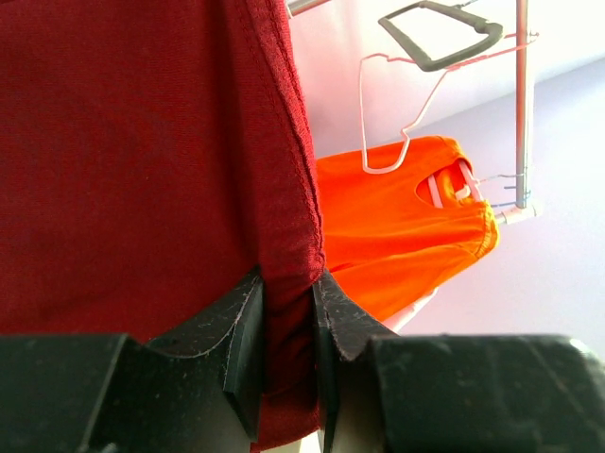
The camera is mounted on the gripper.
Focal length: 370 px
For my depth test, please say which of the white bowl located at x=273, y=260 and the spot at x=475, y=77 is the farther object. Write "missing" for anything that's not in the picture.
missing
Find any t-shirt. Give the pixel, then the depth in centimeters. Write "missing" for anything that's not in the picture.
x=288, y=312, 11.7 centimeters
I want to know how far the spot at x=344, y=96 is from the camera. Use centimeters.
80.9 centimeters.
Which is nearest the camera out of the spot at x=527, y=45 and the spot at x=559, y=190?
The spot at x=527, y=45.
